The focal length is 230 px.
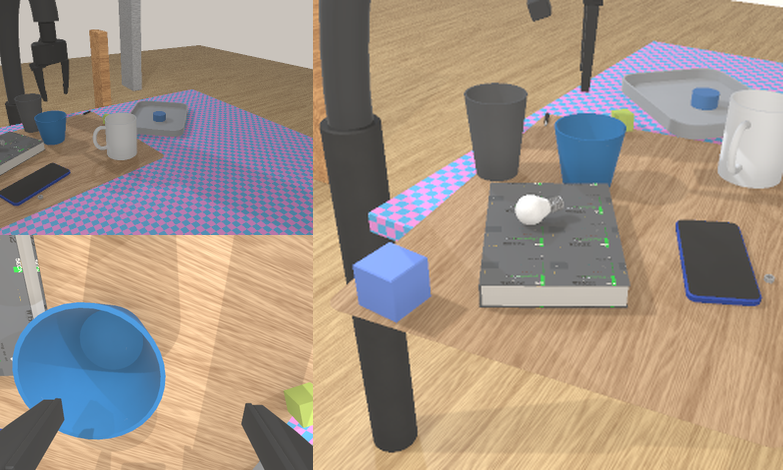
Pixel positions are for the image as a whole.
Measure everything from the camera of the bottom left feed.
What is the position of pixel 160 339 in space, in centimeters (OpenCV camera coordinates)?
(0.4, -1.2, 21.4)

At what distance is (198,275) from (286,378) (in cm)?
13.8

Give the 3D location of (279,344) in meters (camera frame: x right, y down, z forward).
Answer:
(0.117, -0.008, 0.217)

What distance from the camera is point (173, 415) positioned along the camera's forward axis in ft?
0.800

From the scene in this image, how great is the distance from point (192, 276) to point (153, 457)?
0.663ft

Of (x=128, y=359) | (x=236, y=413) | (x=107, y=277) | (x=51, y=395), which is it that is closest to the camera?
(x=51, y=395)

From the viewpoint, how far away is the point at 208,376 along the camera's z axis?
0.748 feet

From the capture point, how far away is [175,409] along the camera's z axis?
24.1 centimetres

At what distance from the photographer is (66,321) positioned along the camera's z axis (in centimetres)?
16.2

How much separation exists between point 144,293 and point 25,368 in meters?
0.110

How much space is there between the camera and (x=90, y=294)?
19.9 centimetres

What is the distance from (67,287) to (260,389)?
0.210m

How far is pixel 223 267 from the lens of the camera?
0.633 ft

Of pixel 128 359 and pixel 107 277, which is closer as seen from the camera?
pixel 107 277

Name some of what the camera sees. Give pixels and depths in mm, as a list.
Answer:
- cup (90, 368): 209 mm
- block (301, 403): 211 mm

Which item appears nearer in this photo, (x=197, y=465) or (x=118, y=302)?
(x=118, y=302)

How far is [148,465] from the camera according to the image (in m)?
0.268

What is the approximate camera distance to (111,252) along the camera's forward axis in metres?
0.188
